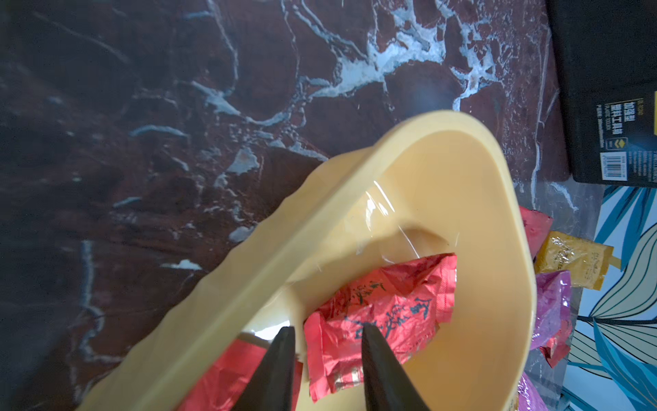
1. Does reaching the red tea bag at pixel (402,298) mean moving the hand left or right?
right
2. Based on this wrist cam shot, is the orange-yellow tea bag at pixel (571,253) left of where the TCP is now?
no
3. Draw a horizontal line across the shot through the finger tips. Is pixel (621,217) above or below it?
above
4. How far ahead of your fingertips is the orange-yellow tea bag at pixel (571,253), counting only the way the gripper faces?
~14.9 cm
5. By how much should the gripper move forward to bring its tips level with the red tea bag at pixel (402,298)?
~2.6 cm
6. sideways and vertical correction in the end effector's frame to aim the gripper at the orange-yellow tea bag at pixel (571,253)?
28.0 cm right, 7.7 cm down
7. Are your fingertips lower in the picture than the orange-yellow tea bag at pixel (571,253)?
yes
